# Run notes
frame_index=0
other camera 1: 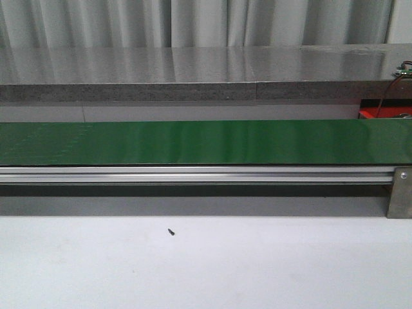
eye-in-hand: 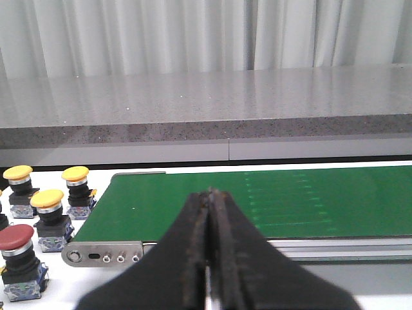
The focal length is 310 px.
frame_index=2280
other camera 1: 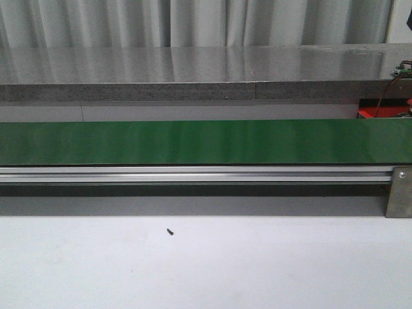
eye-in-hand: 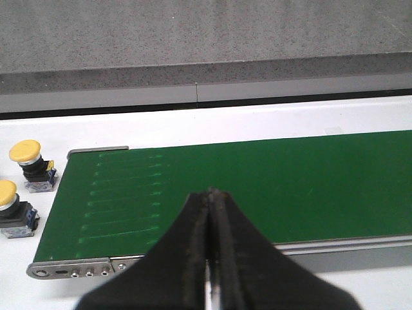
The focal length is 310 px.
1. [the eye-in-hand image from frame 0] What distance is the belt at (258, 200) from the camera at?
About 377 mm.
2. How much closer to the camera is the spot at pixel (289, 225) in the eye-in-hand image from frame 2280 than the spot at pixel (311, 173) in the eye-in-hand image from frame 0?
106 mm.
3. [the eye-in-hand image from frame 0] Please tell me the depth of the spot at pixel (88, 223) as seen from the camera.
About 350 mm.
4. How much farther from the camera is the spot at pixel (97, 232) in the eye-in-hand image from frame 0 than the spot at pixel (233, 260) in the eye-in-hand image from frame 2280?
261 mm.
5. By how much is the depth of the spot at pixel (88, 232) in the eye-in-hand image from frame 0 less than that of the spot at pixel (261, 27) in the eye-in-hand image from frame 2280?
278 mm.
